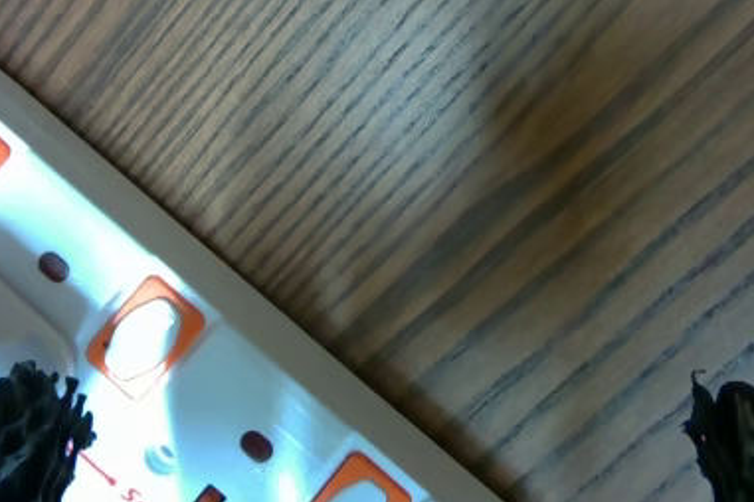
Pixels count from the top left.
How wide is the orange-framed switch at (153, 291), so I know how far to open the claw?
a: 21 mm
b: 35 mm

a: 21 mm

